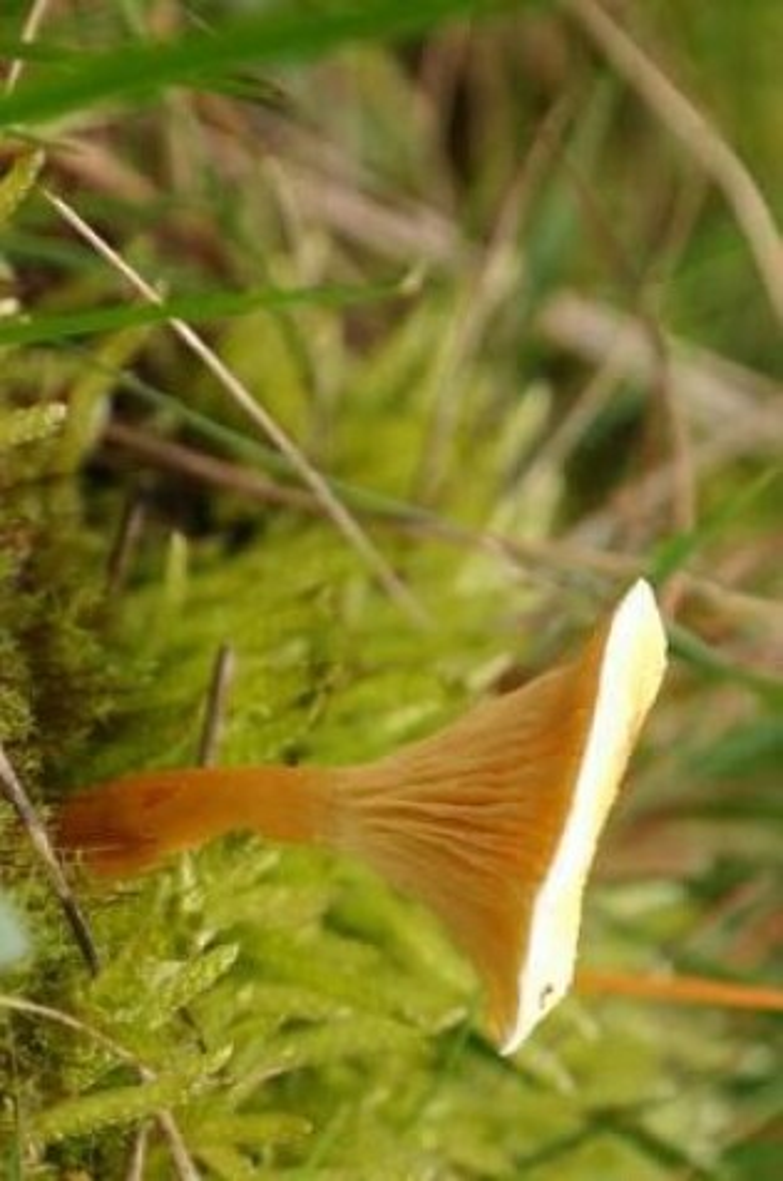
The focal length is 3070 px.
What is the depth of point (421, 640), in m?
0.291
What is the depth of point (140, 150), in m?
0.313
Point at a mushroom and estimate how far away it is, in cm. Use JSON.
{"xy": [443, 811], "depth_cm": 22.0}
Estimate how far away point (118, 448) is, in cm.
28.2
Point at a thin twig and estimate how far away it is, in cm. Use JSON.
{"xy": [254, 413], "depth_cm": 25.4}
